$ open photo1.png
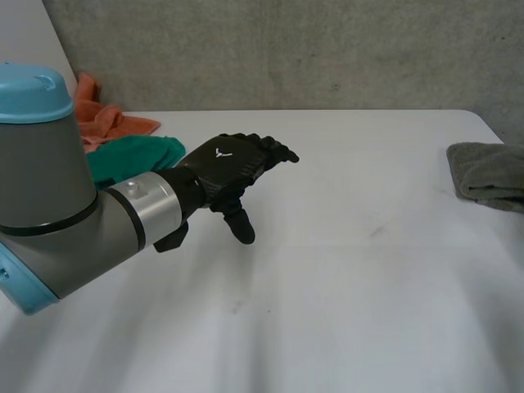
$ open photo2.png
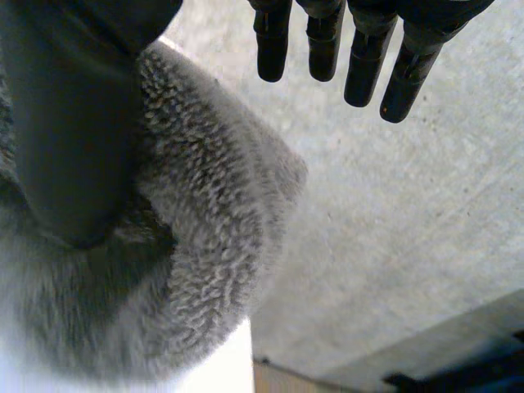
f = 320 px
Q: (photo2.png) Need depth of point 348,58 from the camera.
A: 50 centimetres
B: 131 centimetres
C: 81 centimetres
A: A
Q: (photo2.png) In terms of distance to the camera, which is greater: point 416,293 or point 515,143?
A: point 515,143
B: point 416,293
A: B
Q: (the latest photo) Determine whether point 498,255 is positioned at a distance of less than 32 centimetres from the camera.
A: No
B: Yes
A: A
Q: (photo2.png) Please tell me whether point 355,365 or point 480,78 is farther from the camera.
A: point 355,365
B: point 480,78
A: A
